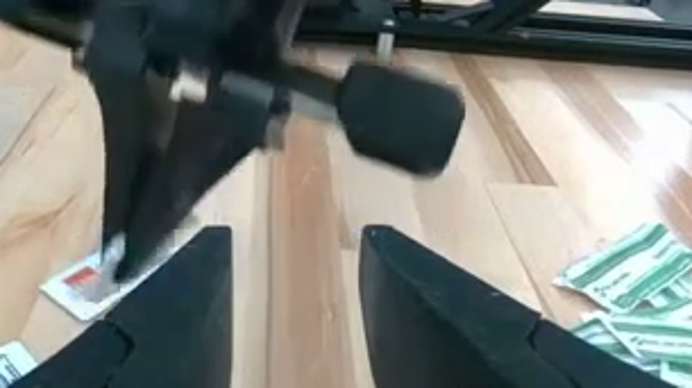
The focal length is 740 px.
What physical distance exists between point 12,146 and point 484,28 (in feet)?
1.27

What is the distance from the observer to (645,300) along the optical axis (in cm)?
35.6

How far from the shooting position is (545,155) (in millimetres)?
475

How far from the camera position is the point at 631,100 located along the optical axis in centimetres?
57.2

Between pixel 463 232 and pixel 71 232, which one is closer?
pixel 71 232

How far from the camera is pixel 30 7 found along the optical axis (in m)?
0.25

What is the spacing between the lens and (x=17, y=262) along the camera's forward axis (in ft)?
1.03

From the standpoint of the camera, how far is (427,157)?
0.763 feet

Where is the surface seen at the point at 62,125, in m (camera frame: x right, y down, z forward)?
(-0.172, -0.041, 0.423)

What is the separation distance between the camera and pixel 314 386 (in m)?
0.28

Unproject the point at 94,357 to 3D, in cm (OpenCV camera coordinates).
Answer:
(-2.3, 1.5, 6.5)

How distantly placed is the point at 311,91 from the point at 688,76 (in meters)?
0.49

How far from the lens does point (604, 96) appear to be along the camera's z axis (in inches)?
22.44

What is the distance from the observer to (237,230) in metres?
0.36

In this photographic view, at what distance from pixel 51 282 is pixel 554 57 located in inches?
18.24

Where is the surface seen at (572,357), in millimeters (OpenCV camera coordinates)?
(20, 15, 72)

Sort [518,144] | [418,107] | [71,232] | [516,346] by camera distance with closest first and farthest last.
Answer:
[516,346] → [418,107] → [71,232] → [518,144]

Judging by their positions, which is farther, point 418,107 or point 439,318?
point 418,107

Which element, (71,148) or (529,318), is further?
(71,148)

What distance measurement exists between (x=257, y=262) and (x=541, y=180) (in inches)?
7.49

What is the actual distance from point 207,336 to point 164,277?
1.3 cm

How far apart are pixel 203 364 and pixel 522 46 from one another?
585mm

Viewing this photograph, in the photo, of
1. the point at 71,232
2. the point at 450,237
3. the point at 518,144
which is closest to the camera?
the point at 71,232
